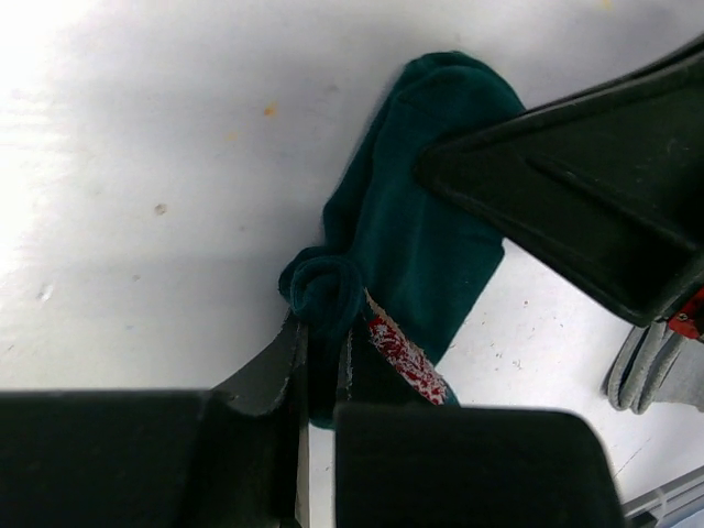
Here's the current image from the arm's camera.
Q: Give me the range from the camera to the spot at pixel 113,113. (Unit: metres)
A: 0.112 m
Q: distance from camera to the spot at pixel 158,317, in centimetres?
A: 13.9 cm
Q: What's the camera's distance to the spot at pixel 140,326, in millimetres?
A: 137 mm
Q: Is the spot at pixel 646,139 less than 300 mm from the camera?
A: yes
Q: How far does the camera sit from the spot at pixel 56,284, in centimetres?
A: 12.2 cm
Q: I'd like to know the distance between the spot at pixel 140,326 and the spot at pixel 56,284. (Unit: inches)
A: 1.1 in
